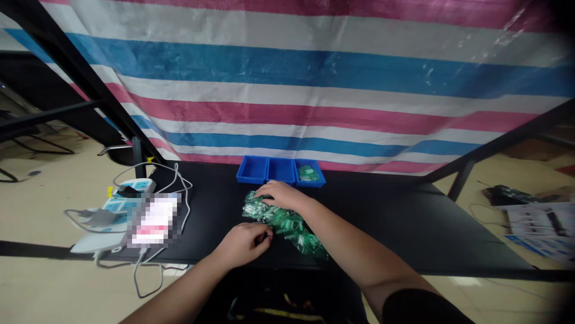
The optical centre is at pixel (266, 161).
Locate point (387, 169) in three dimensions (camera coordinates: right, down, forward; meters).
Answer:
(0.566, 0.049, 0.655)

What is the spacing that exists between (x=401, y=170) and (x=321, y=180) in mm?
452

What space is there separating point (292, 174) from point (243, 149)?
0.218 metres

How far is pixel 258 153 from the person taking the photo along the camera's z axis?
21.46 inches

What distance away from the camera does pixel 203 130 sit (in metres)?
0.438

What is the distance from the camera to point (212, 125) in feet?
1.381

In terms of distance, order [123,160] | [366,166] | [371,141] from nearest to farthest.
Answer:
[371,141], [366,166], [123,160]

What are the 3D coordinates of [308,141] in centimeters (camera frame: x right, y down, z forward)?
(14.5, -9.3, 48.5)

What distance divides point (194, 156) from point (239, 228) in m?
0.415

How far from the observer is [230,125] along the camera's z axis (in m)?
0.422

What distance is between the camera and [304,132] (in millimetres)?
452

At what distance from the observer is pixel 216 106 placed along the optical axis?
0.361m

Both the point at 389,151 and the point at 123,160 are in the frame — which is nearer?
the point at 389,151

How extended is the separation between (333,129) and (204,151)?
466mm

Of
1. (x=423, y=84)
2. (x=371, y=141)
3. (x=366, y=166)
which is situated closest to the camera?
(x=423, y=84)

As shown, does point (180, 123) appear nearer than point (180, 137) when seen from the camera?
Yes

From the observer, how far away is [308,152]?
52.9cm

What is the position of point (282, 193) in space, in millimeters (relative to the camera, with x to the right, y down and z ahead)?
(41, 109, 362)

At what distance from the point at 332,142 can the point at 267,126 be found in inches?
9.24

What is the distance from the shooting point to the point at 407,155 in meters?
0.559

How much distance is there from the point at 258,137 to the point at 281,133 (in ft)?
0.270

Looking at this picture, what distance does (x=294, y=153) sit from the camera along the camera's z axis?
0.538 metres
